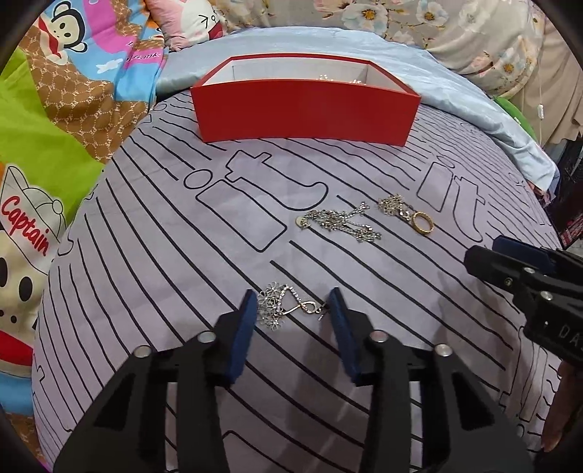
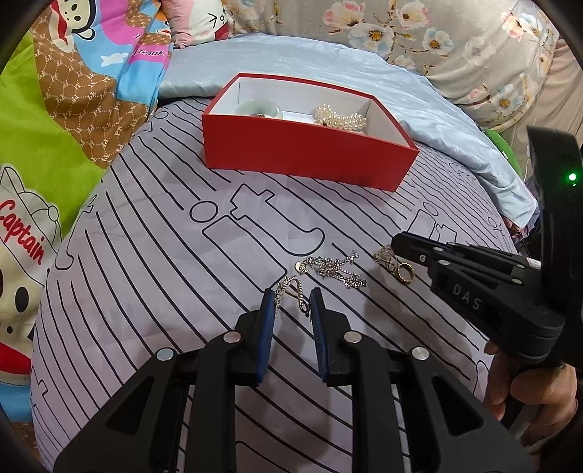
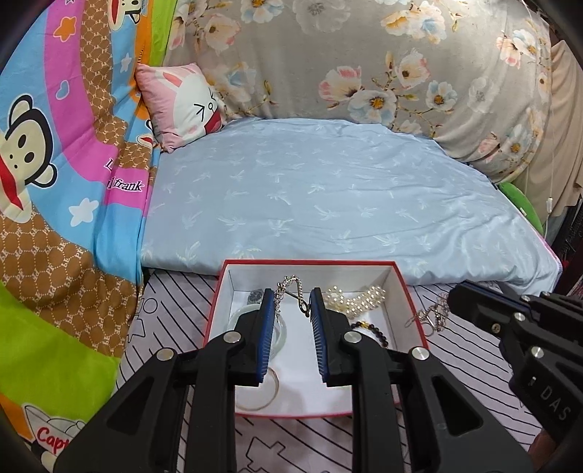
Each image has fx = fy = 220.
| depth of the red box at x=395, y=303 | 10.4 inches |
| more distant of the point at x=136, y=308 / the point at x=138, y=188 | the point at x=138, y=188 |
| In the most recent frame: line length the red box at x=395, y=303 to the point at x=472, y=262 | 8.9 inches |
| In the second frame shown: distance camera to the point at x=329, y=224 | 8.1 inches |
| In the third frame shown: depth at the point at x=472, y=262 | 12.9 inches |
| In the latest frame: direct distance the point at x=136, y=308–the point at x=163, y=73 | 28.3 inches |
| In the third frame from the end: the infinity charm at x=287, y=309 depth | 4.8 inches |
